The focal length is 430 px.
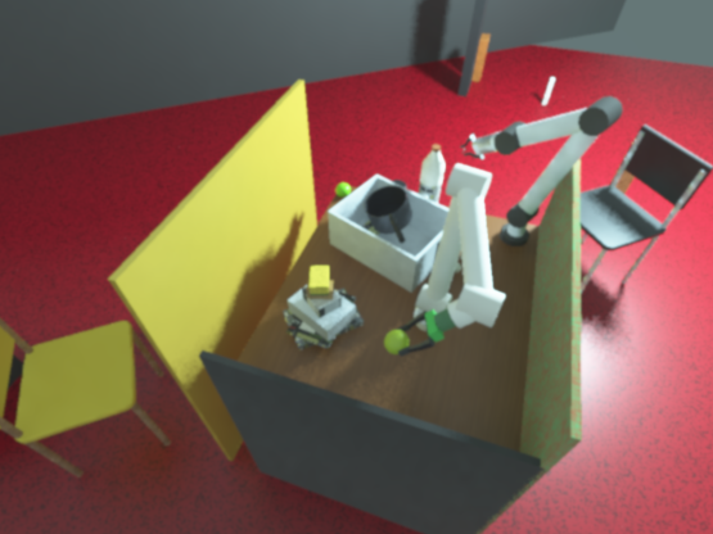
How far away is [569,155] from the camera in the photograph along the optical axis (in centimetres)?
137.7

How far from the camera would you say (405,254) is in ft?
4.789

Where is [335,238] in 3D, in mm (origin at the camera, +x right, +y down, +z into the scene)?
(-80, -114, 1684)

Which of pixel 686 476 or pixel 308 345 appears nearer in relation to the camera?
pixel 308 345

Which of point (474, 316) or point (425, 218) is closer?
point (474, 316)

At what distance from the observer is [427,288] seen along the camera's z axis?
139.0cm

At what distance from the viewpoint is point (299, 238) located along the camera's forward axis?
6.818ft

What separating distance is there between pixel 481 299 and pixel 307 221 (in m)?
1.280

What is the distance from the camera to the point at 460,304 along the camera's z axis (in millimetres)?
1018

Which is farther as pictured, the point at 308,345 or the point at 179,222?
the point at 308,345

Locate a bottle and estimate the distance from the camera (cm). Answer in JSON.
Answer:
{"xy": [432, 175], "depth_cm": 169.6}

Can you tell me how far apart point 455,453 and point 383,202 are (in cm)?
99.4

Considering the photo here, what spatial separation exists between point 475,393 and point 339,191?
3.395ft

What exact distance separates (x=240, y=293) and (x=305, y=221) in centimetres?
60.0

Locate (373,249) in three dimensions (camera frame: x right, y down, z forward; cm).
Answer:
(6.2, -6.3, 156.5)

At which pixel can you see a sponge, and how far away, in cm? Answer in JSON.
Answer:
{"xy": [319, 280], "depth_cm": 129.9}

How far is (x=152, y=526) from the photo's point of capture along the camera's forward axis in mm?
1756

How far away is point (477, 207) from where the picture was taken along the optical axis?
109.7 centimetres

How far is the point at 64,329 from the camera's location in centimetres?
242.1

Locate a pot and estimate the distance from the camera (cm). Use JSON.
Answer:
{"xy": [386, 206], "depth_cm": 174.1}
